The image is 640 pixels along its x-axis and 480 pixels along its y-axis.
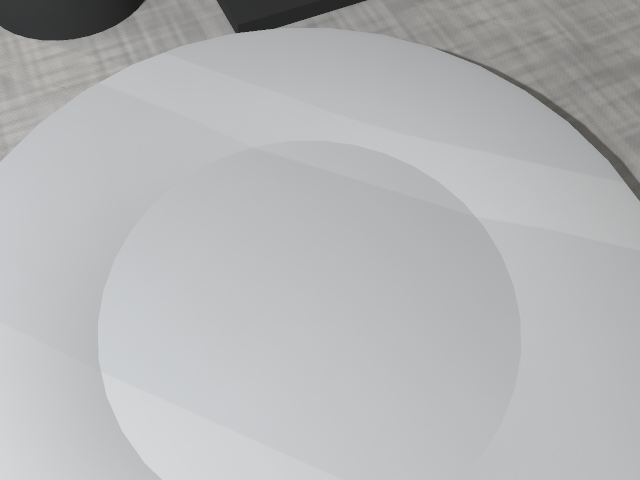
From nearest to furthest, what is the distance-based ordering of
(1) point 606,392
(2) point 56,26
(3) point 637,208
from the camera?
(1) point 606,392
(3) point 637,208
(2) point 56,26

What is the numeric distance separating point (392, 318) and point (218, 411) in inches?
2.44

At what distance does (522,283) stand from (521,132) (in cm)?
6.0

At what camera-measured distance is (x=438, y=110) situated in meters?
0.233

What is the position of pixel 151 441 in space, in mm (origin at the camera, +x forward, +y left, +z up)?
(176, 49, -59)

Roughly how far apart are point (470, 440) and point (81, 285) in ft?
0.432

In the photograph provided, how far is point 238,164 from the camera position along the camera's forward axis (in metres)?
0.226

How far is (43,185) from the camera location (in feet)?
0.687

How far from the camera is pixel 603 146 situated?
24.0cm

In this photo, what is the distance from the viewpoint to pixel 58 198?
0.208 meters

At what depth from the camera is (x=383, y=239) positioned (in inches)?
8.34

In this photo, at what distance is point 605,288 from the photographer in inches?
7.73

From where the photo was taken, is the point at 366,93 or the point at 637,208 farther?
the point at 366,93

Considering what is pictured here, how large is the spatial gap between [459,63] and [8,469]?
0.208 metres

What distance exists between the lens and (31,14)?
0.249 meters

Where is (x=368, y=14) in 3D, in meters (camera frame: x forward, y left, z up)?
(0.275, -0.022, 0.103)

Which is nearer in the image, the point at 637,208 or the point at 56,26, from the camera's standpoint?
the point at 637,208

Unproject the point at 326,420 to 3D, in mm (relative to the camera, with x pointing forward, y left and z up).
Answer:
(180, -2, -54)

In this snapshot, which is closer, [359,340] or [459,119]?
[359,340]

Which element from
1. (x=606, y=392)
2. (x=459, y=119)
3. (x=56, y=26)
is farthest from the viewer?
(x=56, y=26)

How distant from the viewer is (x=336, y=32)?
24.8cm

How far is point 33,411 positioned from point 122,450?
0.028 m
